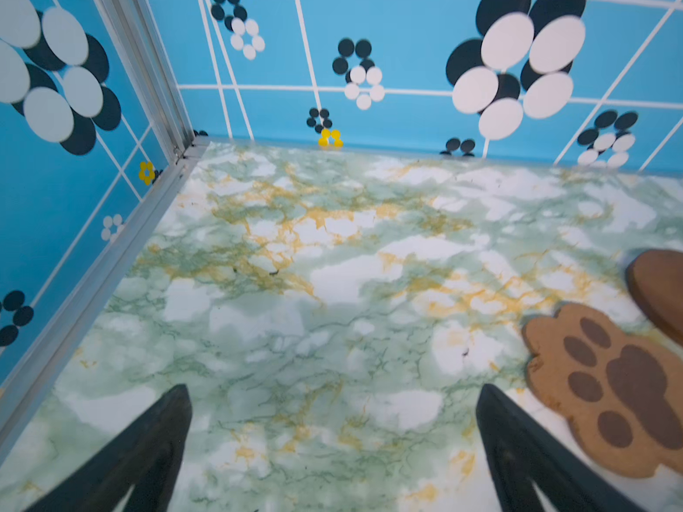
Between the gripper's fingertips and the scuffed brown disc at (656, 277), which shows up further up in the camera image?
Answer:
The scuffed brown disc at (656, 277).
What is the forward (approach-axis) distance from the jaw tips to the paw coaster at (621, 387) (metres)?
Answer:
0.084 m.
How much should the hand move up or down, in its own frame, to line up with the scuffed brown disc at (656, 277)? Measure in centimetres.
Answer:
7.4 cm down.
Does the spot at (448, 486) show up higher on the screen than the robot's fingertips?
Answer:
No.
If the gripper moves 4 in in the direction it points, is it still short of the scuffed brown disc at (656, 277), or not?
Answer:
Yes.
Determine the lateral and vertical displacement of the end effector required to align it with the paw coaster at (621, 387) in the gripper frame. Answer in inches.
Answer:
8.6 in to the right / 4.4 in down.
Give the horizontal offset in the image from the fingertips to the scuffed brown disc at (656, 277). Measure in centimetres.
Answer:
30.7 cm to the right.
